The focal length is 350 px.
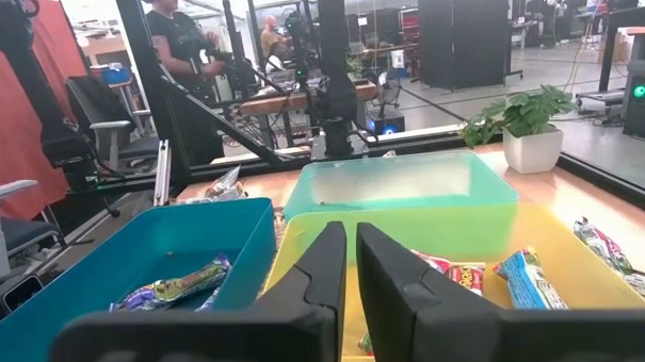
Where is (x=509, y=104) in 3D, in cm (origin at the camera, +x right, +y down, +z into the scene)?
(28.9, -11.8, 53.4)

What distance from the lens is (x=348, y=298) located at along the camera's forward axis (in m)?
0.346

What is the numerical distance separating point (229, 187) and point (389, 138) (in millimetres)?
376

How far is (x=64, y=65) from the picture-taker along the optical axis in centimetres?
237.7

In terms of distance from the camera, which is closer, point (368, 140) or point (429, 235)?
point (429, 235)

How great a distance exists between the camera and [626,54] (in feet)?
9.983

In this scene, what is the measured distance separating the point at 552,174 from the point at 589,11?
14.408 ft

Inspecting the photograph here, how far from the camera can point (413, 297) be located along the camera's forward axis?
0.062 m

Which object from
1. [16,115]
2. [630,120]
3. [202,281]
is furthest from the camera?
[630,120]

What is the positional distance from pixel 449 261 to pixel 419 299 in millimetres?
304

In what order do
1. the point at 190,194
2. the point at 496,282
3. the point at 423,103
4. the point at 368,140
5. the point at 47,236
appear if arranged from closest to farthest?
the point at 496,282
the point at 190,194
the point at 368,140
the point at 47,236
the point at 423,103

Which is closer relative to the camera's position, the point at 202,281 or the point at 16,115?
the point at 202,281

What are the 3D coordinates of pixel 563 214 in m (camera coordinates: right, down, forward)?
(0.306, 0.043, 0.434)

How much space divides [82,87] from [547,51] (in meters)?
4.661

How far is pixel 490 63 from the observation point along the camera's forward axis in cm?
414.7

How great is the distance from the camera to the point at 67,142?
722 millimetres

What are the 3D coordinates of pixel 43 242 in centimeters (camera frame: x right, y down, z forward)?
(-153.5, 33.7, 188.0)

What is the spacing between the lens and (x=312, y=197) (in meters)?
0.554

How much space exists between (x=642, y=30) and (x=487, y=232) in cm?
343.2

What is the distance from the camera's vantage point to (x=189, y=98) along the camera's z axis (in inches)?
28.66

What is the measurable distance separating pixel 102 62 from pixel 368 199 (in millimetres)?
3676

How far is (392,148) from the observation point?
2.441 feet

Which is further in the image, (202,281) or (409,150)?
(409,150)
